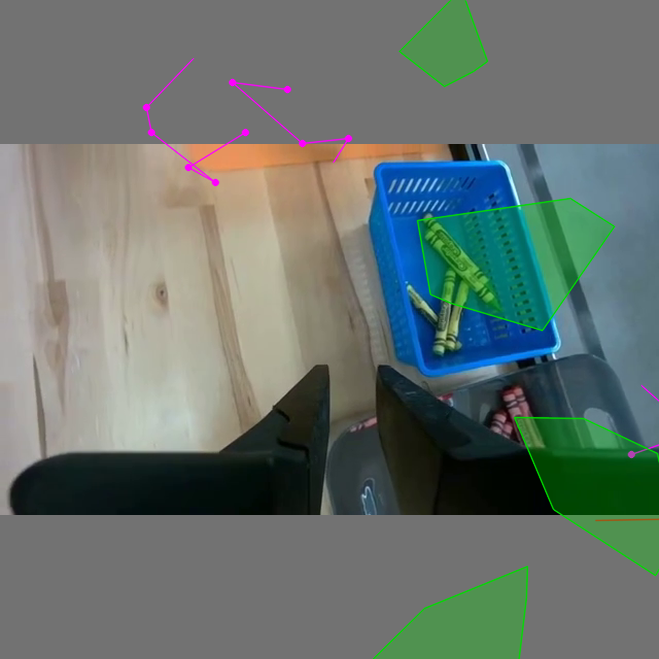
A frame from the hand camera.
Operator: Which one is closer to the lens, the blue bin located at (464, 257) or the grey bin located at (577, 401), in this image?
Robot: the grey bin
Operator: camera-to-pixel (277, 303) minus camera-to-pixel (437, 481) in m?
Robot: approximately 0.20 meters
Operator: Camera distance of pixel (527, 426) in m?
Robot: approximately 0.26 meters
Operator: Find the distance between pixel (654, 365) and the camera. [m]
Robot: approximately 1.39 meters
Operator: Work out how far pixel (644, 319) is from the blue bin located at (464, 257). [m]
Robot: approximately 1.69 meters
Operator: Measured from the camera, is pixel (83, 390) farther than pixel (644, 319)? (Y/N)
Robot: N
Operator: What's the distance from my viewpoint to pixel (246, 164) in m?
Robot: approximately 0.27 meters
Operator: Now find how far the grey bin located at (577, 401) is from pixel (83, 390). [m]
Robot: approximately 0.34 meters
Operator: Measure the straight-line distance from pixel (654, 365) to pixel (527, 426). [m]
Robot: approximately 1.65 meters
